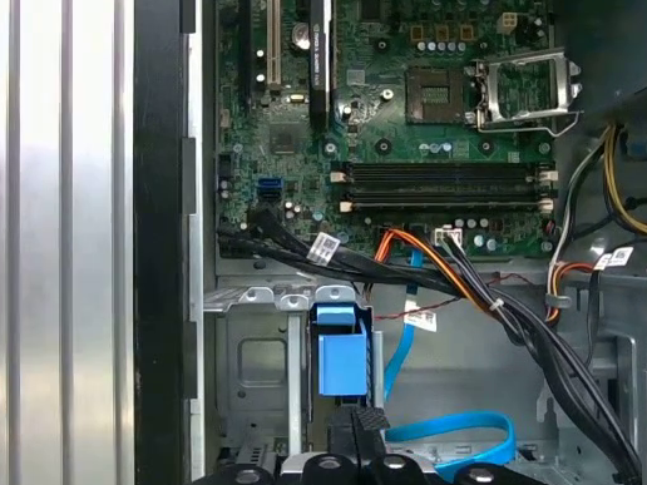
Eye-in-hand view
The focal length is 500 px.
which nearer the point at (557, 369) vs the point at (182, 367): the point at (182, 367)
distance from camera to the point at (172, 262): 7.8 inches
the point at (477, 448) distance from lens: 14.7 inches
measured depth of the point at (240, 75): 13.9 inches
